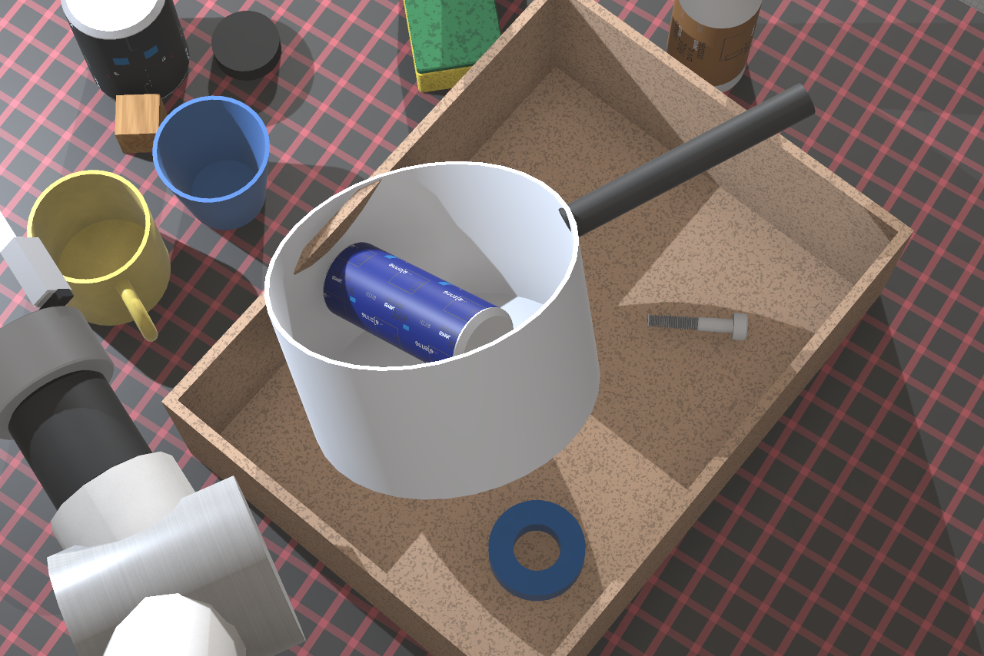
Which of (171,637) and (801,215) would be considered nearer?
(171,637)

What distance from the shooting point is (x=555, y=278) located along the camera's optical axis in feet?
4.192

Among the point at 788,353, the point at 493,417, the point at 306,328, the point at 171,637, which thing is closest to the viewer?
the point at 171,637

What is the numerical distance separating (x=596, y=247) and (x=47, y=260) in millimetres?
449

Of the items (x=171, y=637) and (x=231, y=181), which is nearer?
(x=171, y=637)

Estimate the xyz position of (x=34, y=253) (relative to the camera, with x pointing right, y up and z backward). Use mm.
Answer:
(-253, 41, -1057)

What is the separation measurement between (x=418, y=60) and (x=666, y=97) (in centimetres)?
18.7

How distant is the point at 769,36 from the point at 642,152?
0.138 meters

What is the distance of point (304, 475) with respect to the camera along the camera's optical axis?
4.323ft

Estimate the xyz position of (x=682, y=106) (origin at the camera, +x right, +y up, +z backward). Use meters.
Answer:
(0.132, 0.154, -1.326)

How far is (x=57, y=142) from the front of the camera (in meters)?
1.407

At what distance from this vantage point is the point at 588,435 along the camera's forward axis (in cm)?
132.6

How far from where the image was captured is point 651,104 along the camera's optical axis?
135.7cm

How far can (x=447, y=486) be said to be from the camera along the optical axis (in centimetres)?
118.6

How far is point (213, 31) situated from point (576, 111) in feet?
0.921

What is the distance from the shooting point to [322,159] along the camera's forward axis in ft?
4.597

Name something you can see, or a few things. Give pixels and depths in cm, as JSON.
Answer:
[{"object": "bolt", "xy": [705, 324], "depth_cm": 133.8}, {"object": "cup", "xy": [214, 160], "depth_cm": 139.4}]

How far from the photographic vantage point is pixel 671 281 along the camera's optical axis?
1364 mm
